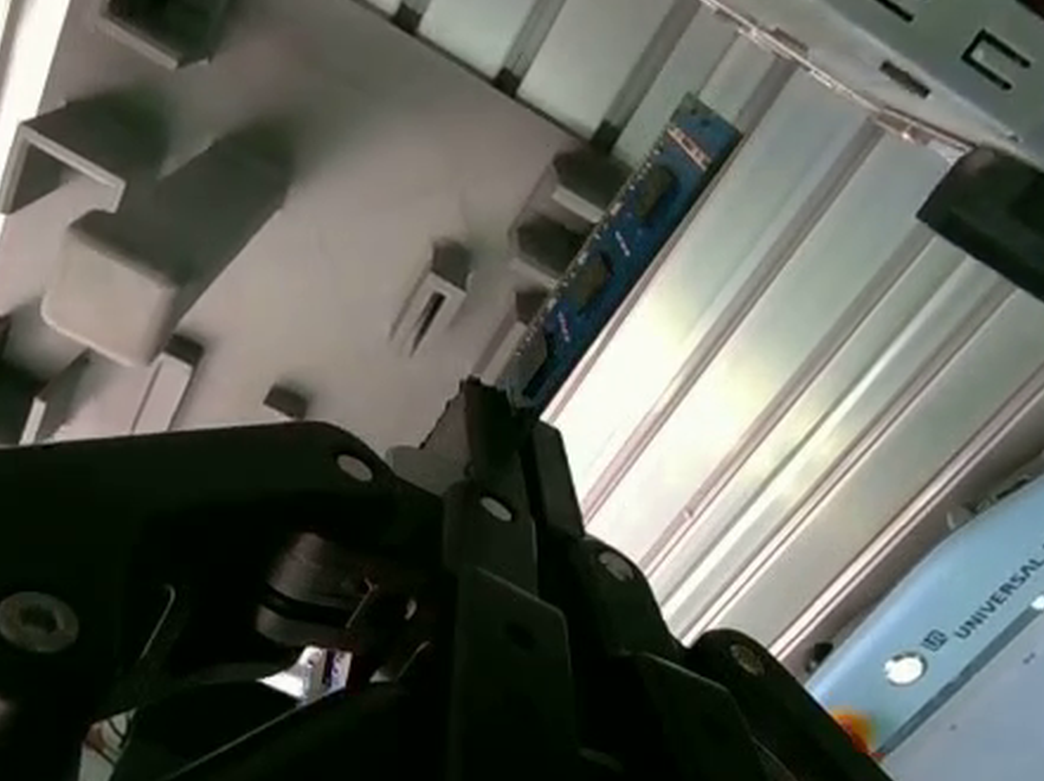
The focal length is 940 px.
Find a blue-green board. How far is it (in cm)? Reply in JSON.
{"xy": [626, 230], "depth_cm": 15.7}
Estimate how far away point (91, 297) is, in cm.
22.1
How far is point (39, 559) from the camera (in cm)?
8.1
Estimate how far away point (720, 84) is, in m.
0.316
